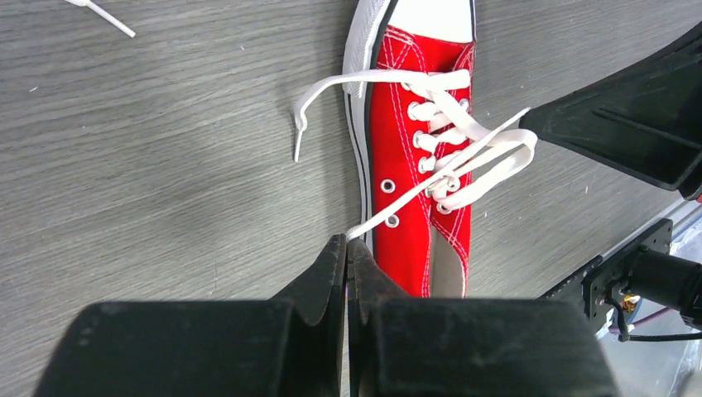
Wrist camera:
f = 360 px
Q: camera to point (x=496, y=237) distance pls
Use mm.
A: Approximately 327 millimeters.
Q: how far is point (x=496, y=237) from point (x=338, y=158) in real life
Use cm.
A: Approximately 18.2 centimeters.
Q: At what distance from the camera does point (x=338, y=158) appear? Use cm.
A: Approximately 23.1 centimeters.
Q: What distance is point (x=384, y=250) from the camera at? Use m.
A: Approximately 0.241 meters.
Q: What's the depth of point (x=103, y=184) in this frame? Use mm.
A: Approximately 171 millimeters.
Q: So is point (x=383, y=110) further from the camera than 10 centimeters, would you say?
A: Yep.
